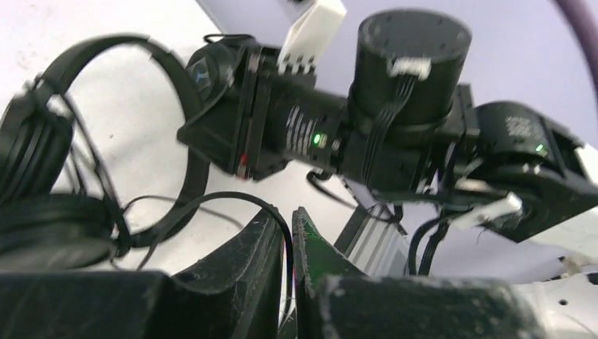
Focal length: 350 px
* **distance camera to the point at <277, 225>:** 122 mm
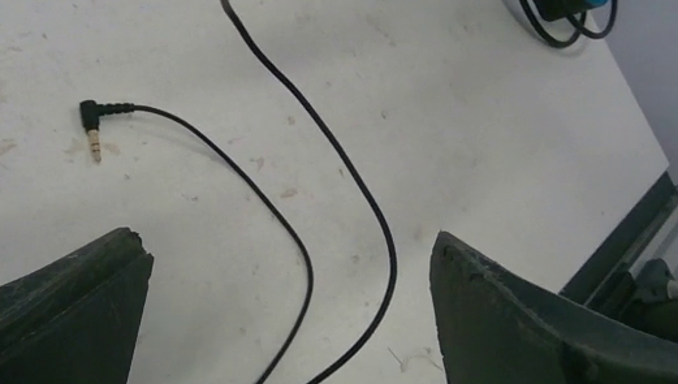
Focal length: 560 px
* **distance camera to the point at <189, 244>:** 262 mm
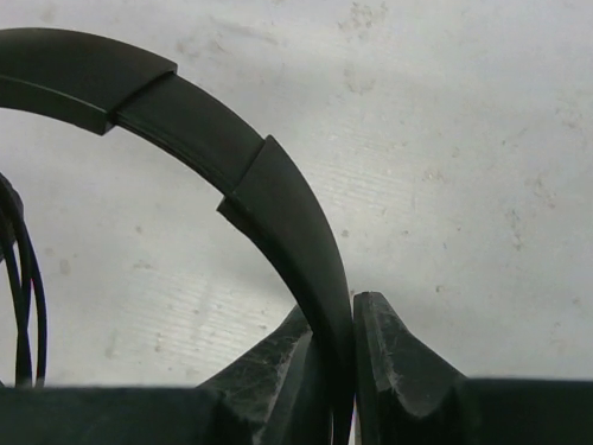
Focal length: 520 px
* **distance camera to the point at <361, 324>:** 109 mm
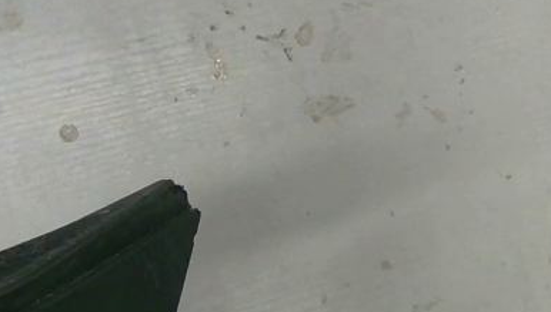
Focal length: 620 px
* **distance camera to the point at <511, 130>:** 279 mm
